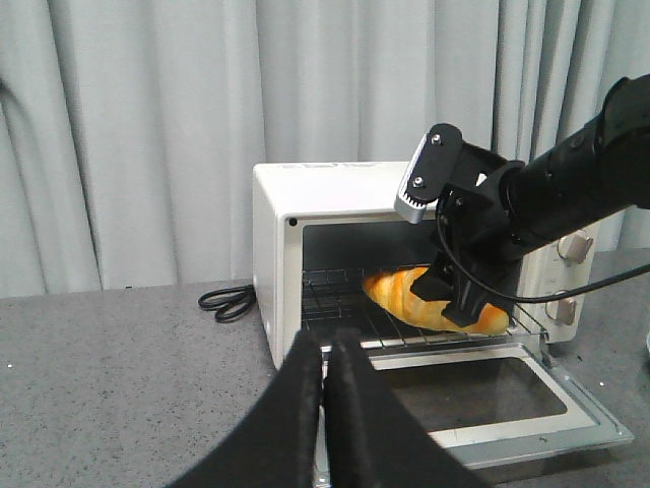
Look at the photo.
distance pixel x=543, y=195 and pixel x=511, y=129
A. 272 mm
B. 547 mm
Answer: B.
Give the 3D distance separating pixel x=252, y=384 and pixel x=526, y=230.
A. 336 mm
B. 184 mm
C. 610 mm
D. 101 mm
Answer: A.
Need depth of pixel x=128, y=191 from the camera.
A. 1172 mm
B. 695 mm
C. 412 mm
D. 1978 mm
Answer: B.
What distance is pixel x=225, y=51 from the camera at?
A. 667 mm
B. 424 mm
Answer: A.
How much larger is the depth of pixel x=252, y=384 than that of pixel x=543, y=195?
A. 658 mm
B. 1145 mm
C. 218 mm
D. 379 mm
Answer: C.
